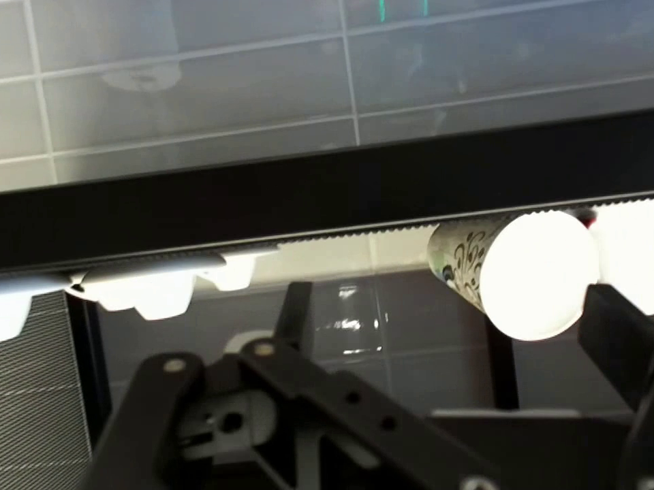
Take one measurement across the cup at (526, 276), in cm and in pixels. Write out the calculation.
Actual size: about 10.7 cm
Edges: (446, 283), (599, 271)
Size in pixels = sqrt((599 - 446)^2 + (283 - 271)^2) = 153 px
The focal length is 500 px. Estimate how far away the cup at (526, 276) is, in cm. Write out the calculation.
Depth = focal length * actual size / size in pixels = 500 * 10.7 / 153 = 35.0 cm
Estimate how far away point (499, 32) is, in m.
0.611
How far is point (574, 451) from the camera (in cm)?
8.6
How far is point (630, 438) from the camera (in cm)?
7.9
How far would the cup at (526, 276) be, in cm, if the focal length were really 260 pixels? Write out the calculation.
Depth = focal length * actual size / size in pixels = 260 * 10.7 / 153 = 18.2 cm
